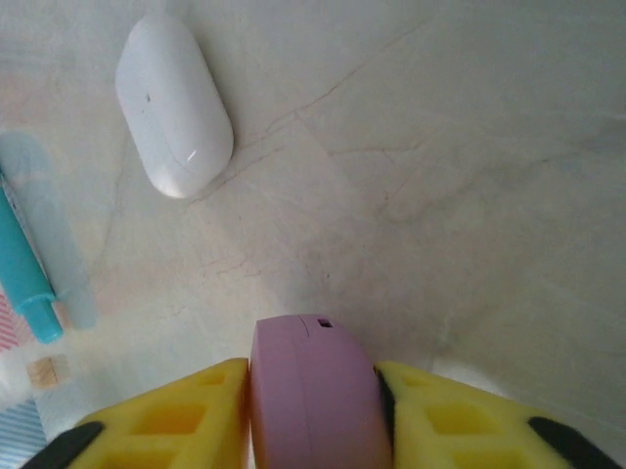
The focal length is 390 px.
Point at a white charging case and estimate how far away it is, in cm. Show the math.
Pixel: (174, 102)
Edge pixels: (138, 22), (204, 187)
Span in the image = sqrt((204 - 138)**2 + (187 - 22)**2) = 178 px
Real span ~ 5.9 cm
Distance from the camera = focal length * real span / span in the image = 390 * 5.9 / 178 = 12.9 cm
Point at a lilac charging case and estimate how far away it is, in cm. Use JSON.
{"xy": [318, 391], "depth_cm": 7.4}
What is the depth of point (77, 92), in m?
0.22
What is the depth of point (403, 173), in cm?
9.7
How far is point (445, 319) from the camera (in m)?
0.10
